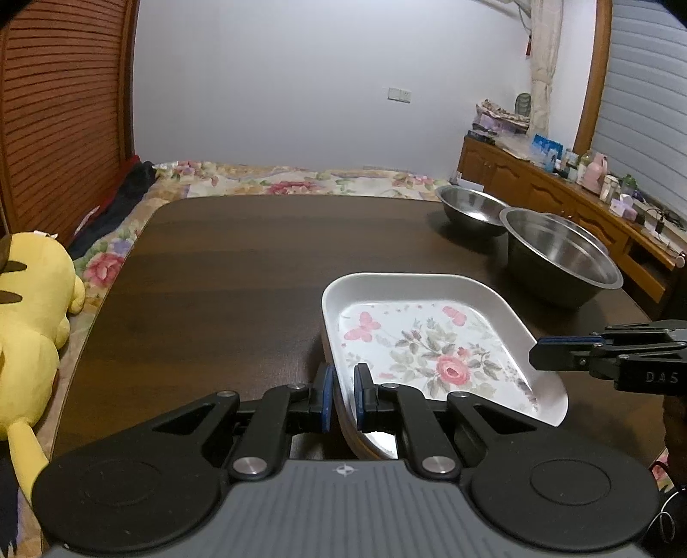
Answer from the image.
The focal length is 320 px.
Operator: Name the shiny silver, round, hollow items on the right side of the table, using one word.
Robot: Bowls
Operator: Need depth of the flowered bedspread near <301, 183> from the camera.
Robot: about 123 centimetres
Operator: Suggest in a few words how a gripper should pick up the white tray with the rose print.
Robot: Pinch it by its raised rim
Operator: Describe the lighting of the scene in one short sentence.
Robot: The room is lit with soft, fairly even indoor light.
